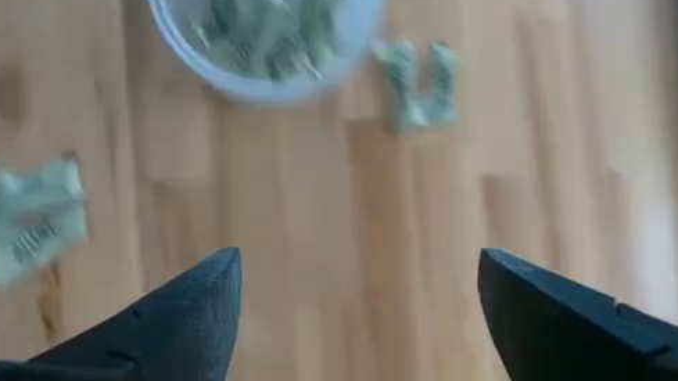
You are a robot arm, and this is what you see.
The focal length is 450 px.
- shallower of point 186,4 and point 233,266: Point 233,266.
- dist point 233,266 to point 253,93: 13 centimeters.
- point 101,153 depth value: 26 centimeters.
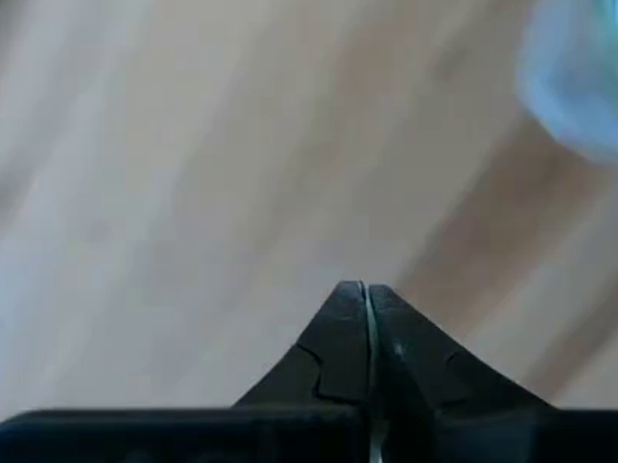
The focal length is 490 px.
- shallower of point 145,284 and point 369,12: Point 369,12.
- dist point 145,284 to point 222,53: 14 centimeters.
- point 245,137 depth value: 26 centimeters.
